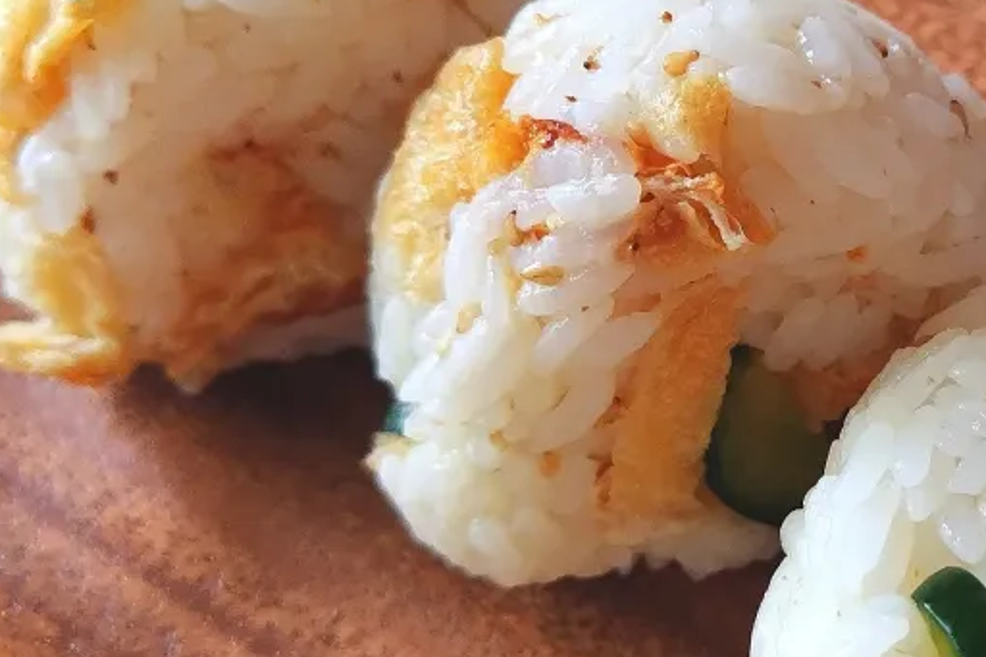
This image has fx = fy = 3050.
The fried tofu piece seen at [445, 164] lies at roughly 0.268 m from the camera.
